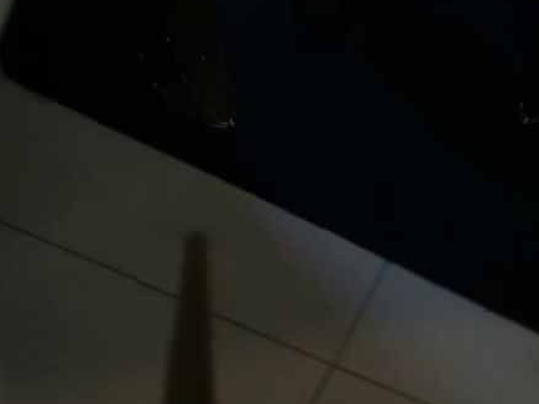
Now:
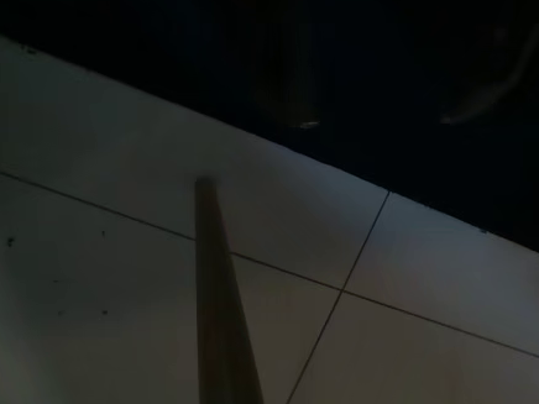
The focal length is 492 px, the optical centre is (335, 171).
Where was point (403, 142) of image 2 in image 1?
[404, 211]
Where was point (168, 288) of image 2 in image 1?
[149, 349]
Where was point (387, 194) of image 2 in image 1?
[384, 263]
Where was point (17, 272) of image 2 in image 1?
out of view
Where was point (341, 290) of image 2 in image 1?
[332, 365]
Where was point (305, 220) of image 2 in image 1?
[298, 286]
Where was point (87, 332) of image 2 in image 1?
[58, 392]
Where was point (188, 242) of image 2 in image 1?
[174, 302]
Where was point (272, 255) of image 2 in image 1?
[261, 321]
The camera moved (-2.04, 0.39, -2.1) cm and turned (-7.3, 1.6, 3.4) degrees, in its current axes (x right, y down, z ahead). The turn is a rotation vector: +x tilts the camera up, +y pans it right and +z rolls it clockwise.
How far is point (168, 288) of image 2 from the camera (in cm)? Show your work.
In image 1: (149, 349)
Lens distortion: small
Corrected for the turn = (149, 349) rotated by (7.3, -1.6, -3.4) degrees = (149, 293)
Shift in x = 149 - 168 = -19 px
Pixels from centre = 149 - 335 = -186 px
Depth = (focal length * move right - pixels from centre * move ahead) / shift = (492 * (-2.04) - (-186) * (-2.1)) / (-19) = (-1003.68 - 390.6) / (-19) = -1394.28 / (-19) = 73.4 cm
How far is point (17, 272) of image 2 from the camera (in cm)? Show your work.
In image 1: out of view, so can't triangulate
Estimated depth ~ 70.7 cm
